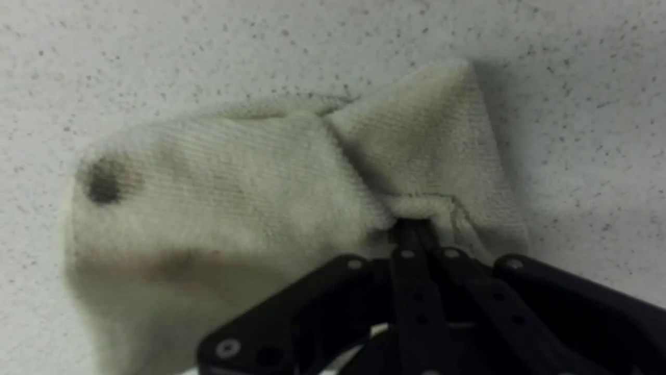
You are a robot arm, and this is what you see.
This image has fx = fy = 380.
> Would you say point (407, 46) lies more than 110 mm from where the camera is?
Yes
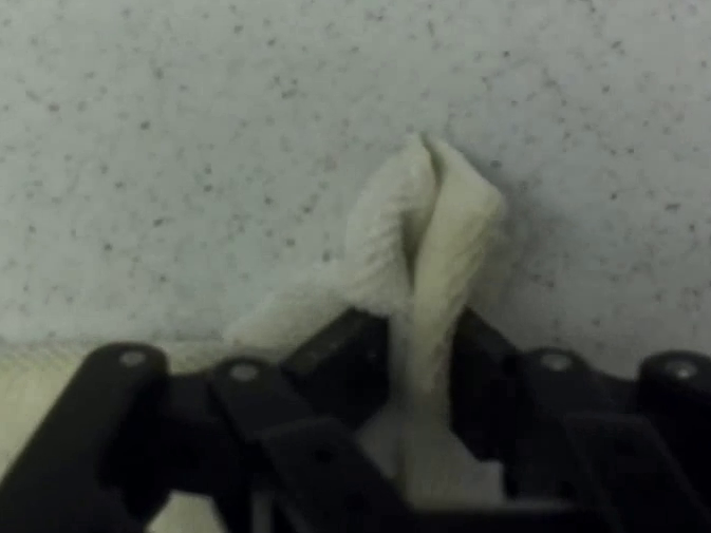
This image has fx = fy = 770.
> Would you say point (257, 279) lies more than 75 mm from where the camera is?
Yes
